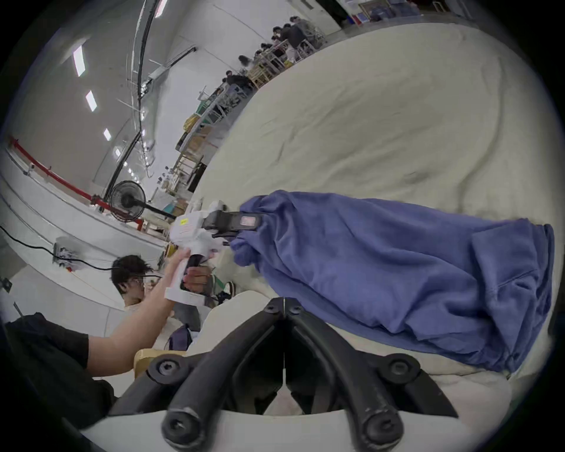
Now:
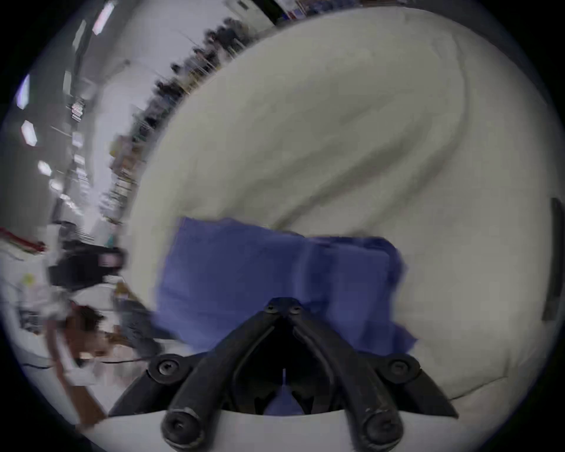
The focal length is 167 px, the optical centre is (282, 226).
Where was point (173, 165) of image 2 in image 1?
[258, 150]
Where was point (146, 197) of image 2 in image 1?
[224, 173]
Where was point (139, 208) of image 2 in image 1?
[213, 181]
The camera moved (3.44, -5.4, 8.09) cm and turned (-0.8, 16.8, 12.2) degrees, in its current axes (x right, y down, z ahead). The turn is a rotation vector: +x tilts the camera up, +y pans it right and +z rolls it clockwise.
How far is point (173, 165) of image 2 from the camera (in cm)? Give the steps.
In image 1: (258, 150)
Lens distortion: too large to triangulate
Estimated depth: about 42.7 cm
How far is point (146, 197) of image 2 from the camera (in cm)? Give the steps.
In image 1: (224, 173)
Lens distortion: too large to triangulate
Estimated depth: about 53.0 cm
